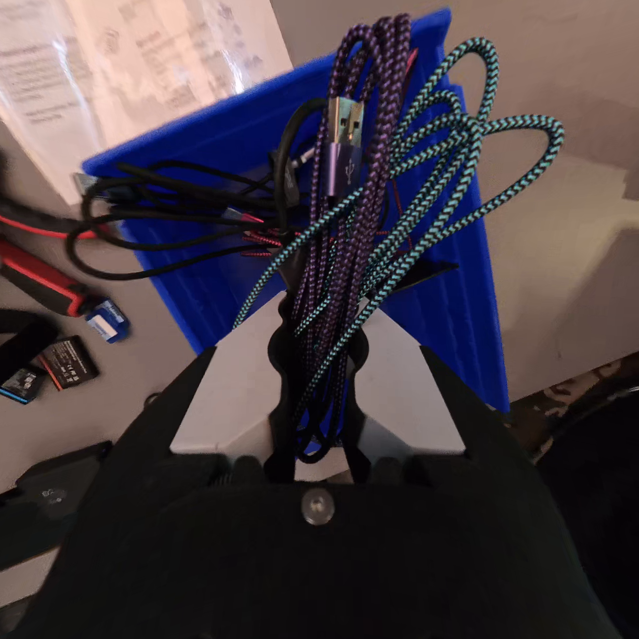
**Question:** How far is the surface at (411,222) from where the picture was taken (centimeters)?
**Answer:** 9.6 cm

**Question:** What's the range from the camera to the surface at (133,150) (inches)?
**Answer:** 5.8 in

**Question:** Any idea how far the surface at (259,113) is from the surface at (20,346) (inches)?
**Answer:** 11.9 in

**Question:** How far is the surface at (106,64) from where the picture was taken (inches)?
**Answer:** 8.1 in

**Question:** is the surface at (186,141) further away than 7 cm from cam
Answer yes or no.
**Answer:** Yes

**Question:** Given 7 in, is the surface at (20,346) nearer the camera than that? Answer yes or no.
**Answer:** No

